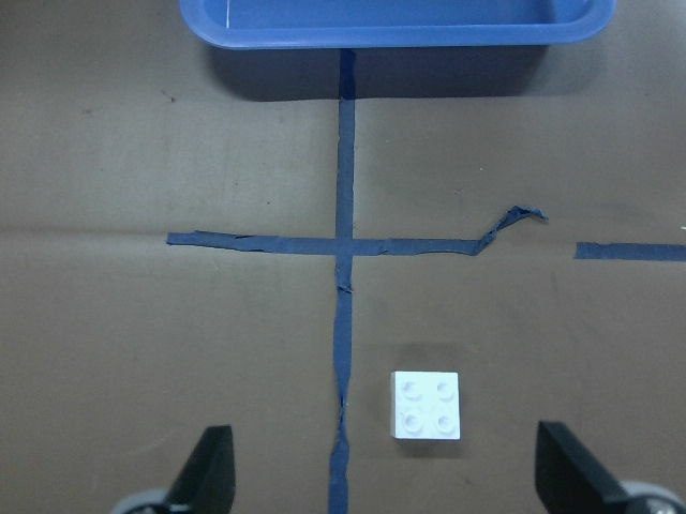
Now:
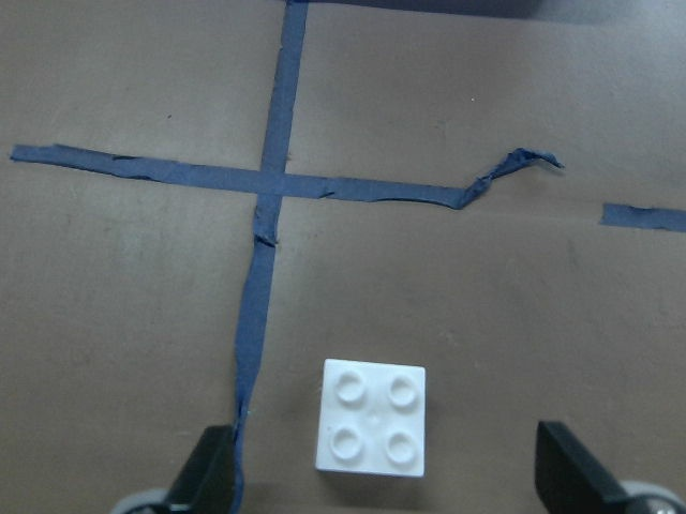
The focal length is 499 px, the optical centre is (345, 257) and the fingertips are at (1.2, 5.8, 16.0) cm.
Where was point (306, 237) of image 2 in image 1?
[371, 284]
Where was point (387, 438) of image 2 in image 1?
[437, 418]
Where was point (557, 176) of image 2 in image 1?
[543, 224]
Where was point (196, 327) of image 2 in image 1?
[307, 351]
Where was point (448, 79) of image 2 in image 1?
[462, 154]
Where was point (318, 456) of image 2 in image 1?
[396, 431]
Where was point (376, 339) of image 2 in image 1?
[424, 352]
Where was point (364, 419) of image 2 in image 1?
[422, 408]
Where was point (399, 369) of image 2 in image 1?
[441, 376]
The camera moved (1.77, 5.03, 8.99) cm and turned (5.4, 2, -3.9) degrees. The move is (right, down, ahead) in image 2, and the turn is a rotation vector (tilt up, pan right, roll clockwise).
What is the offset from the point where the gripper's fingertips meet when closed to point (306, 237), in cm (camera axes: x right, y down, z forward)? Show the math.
Same point in image 1: (371, 284)
Lens distortion: small
Corrected for the turn = (371, 284) rotated by (-5.4, -2, 3.9) degrees = (350, 333)
Disparity in y = 333 - 237 = 96 px
Pixels from centre = 333 - 257 = 76 px
Depth = (focal length * move down - pixels from centre * move ahead) / disparity = (499 * 5.03 - 76 * 8.99) / 96 = (2509.97 - 683.24) / 96 = 1826.73 / 96 = 19.0 cm
Right of the camera = (x - centre x) * depth / focal length = (306 - 345) * 19.0 / 499 = -1.5 cm
Down from the camera = (y - centre y) * depth / focal length = (237 - 257) * 19.0 / 499 = -0.8 cm
From the fingertips = (right, down, depth) - fingertips = (-1.5, -0.8, 19.0) - (1.2, 5.8, 16.0) = (-2.7, -6.6, 3.0) cm
Between the fingers? no
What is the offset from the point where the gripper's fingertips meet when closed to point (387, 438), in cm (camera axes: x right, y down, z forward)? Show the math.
Same point in image 1: (437, 418)
Lens distortion: small
Corrected for the turn = (437, 418) rotated by (-5.4, -2, 3.9) degrees = (409, 476)
Disparity in y = 476 - 438 = 38 px
Pixels from centre = 476 - 257 = 219 px
Depth = (focal length * move down - pixels from centre * move ahead) / disparity = (499 * 5.03 - 219 * 8.99) / 38 = (2509.97 - 1968.81) / 38 = 541.16 / 38 = 14.2 cm
Right of the camera = (x - centre x) * depth / focal length = (387 - 345) * 14.2 / 499 = 1.2 cm
Down from the camera = (y - centre y) * depth / focal length = (438 - 257) * 14.2 / 499 = 5.2 cm
From the fingertips = (right, down, depth) - fingertips = (1.2, 5.2, 14.2) - (1.2, 5.8, 16.0) = (0.0, -0.6, -1.8) cm
Between the fingers? yes
